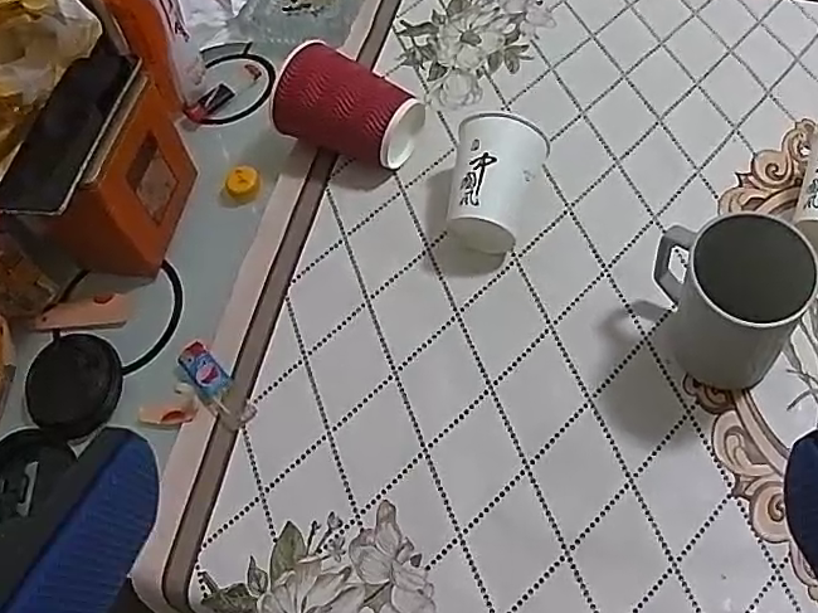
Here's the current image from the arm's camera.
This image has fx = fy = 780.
Operator: Excluding the object nearer the left edge of the view, which one remains, the red cup at (330, 101) or the white printed cup at (497, 164)?
Robot: The white printed cup
Operator: Tapping the red cup at (330, 101) on its right side as the camera sees it: will that move the red cup at (330, 101) away from the white printed cup at (497, 164)?
Robot: Yes
